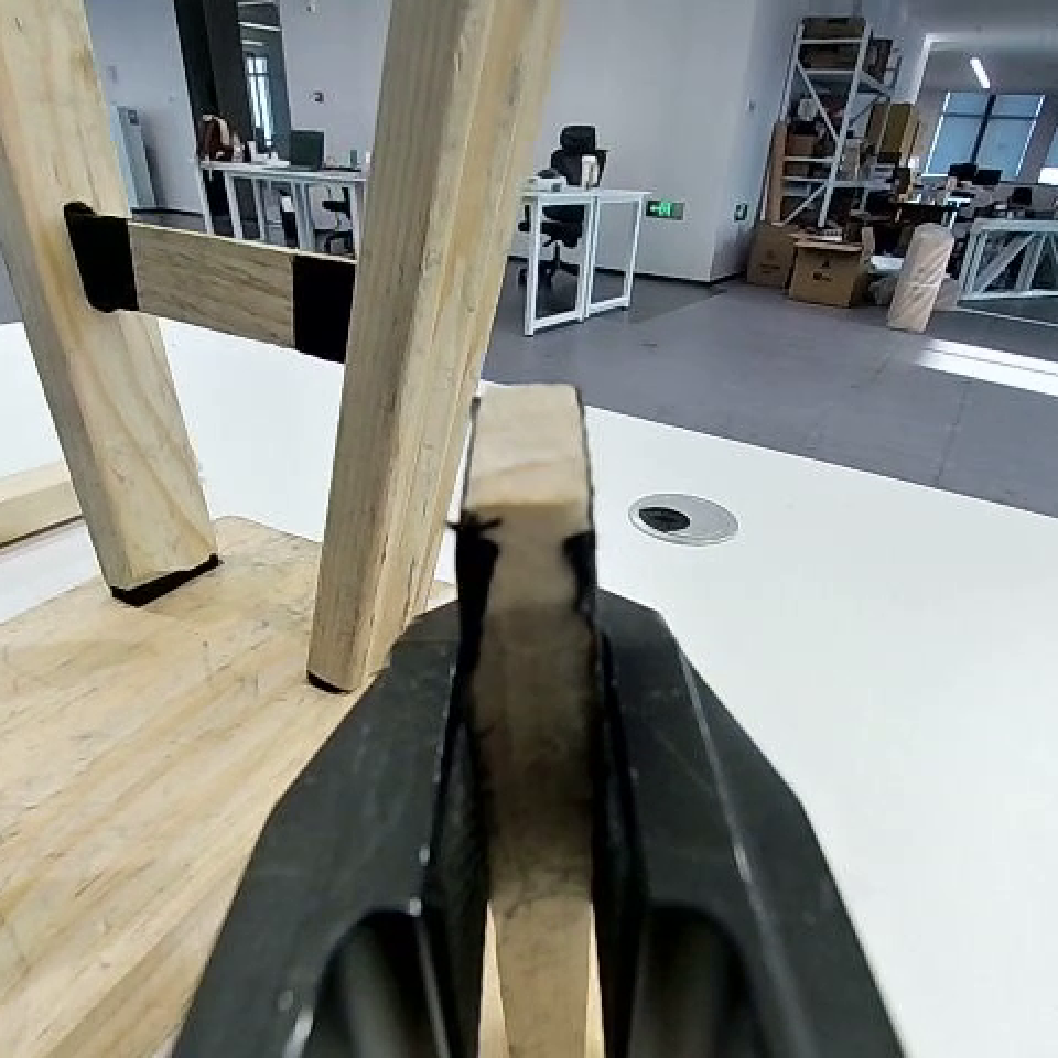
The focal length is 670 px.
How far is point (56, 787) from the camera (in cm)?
16.5
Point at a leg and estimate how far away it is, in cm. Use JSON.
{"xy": [466, 60], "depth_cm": 12.4}
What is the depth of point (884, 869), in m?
0.184
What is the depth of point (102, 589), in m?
0.235
